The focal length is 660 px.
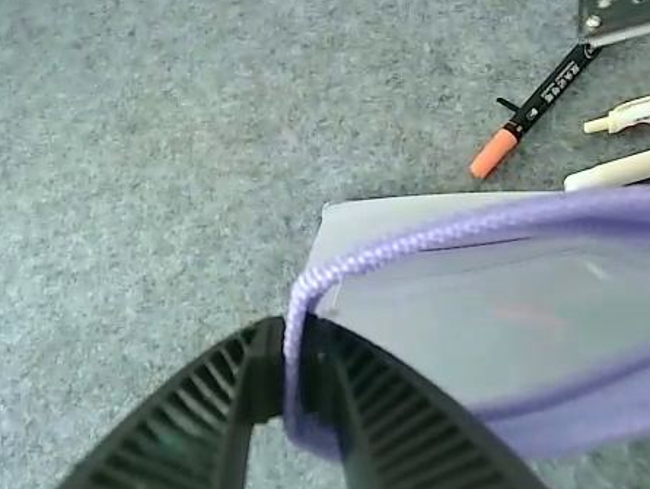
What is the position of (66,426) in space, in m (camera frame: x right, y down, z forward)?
(-0.112, 0.079, 0.293)

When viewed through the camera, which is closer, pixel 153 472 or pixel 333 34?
pixel 153 472

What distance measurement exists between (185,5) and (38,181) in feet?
0.344

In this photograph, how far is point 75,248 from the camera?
29.8cm

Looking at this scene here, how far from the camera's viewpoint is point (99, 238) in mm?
298

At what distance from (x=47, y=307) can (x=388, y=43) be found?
191 mm

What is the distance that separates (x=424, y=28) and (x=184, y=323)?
0.548 ft

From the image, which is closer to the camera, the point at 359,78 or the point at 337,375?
the point at 337,375

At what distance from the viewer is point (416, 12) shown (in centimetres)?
28.9

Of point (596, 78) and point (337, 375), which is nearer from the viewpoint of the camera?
point (337, 375)

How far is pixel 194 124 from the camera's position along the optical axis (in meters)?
0.296

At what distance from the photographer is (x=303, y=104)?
0.291m

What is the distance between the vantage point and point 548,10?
0.283 m

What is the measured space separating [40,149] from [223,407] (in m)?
0.238

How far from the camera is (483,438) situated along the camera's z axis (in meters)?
0.095

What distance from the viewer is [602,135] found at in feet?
0.910

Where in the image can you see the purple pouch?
(580, 297)

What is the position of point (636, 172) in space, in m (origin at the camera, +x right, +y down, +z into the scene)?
(0.128, -0.029, 0.271)
